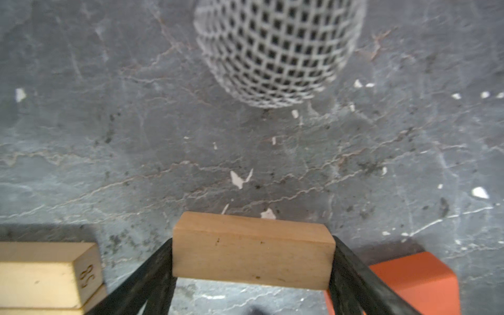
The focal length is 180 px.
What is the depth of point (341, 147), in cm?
8.8
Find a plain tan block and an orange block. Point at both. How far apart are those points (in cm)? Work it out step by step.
Plain tan block: at (230, 253), depth ≈ 8.0 cm
Orange block: at (417, 274), depth ≈ 8.6 cm
Difference across the image ≈ 9.2 cm
Depth difference = 8.6 - 8.0 = 0.6 cm
Distance = sqrt(difference across the image^2 + depth difference^2) = sqrt(9.2^2 + 0.6^2) = 9.2 cm
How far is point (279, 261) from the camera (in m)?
0.080
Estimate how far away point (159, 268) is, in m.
0.075
